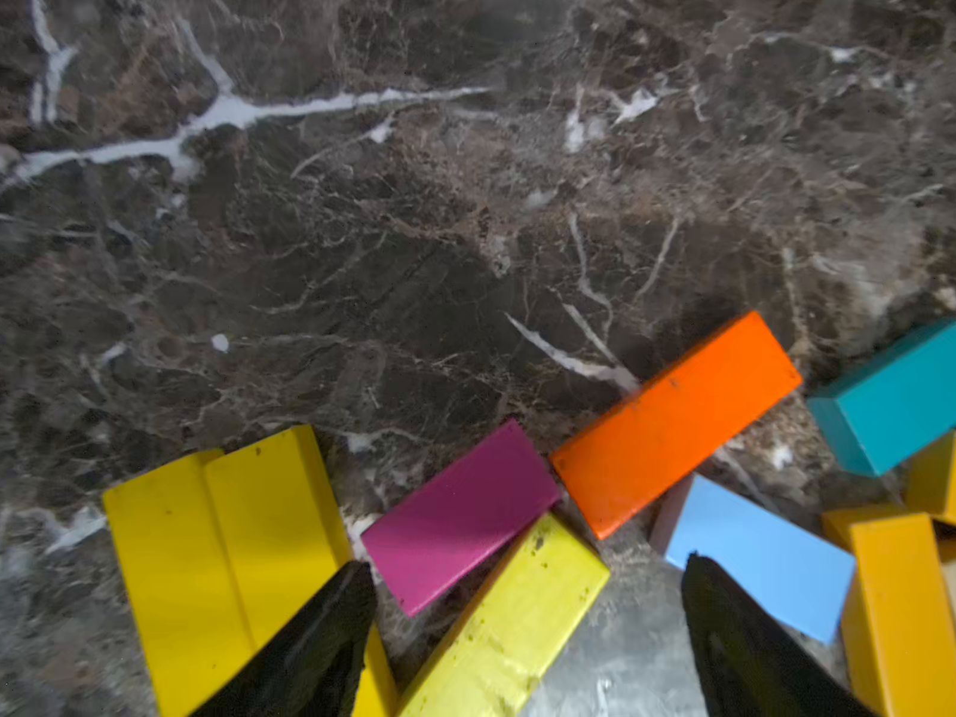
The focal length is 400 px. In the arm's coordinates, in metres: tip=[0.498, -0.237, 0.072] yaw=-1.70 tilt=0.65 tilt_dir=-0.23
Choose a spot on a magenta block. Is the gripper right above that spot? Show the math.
Magenta block: pixel (494, 491)
Going straight down, the gripper lands at: (514, 535)
Gap right in the picture ≈ -0.006 m
Gap up in the picture ≈ 0.012 m
Picture right, in the arm's axes = (cos(yaw), sin(yaw)) = (cos(-1.70), sin(-1.70)) = (-0.129, -0.992)
Picture up, in the arm's axes = (-sin(yaw), cos(yaw)) = (0.992, -0.129)
Move = gap right × picture right + gap up × picture up = -0.006 × (-0.129, -0.992) + 0.012 × (0.992, -0.129) = (0.013, 0.004) m
New position = tip + move = (0.498, -0.237) + (0.013, 0.004) = (0.511, -0.233) m
Distance to move = √(0.013² + 0.004²) = 0.014 m
Lined up (within 0.02 m)? 0.014 < 0.02, so yes
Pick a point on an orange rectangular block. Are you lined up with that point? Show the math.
Orange rectangular block: pixel (625, 459)
Going straight down, the gripper lands at: (514, 535)
Gap right in the picture ≈ 0.037 m
Gap up in the picture ≈ 0.022 m
Picture right, in the arm's axes = (cos(yaw), sin(yaw)) = (cos(-1.70), sin(-1.70)) = (-0.129, -0.992)
Picture up, in the arm's axes = (-sin(yaw), cos(yaw)) = (0.992, -0.129)
Move = gap right × picture right + gap up × picture up = 0.037 × (-0.129, -0.992) + 0.022 × (0.992, -0.129) = (0.017, -0.040) m
New position = tip + move = (0.498, -0.237) + (0.017, -0.040) = (0.515, -0.277) m
Distance to move = √(0.017² + (-0.040)²) = 0.043 m
Lined up (within 0.02 m)? 0.043 ≥ 0.02, so no
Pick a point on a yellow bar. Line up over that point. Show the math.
Yellow bar: pixel (482, 673)
Going straight down, the gripper lands at: (514, 535)
Gap right in the picture ≈ -0.009 m
Gap up in the picture ≈ -0.038 m
Picture right, in the arm's axes = (cos(yaw), sin(yaw)) = (cos(-1.70), sin(-1.70)) = (-0.129, -0.992)
Picture up, in the arm's axes = (-sin(yaw), cos(yaw)) = (0.992, -0.129)
Move = gap right × picture right + gap up × picture up = -0.009 × (-0.129, -0.992) + (-0.038) × (0.992, -0.129) = (-0.037, 0.014) m
New position = tip + move = (0.498, -0.237) + (-0.037, 0.014) = (0.461, -0.223) m
Distance to move = √((-0.037)² + 0.014²) = 0.040 m
Lined up to begin with (within 0.02 m)? 0.040 ≥ 0.02, so no
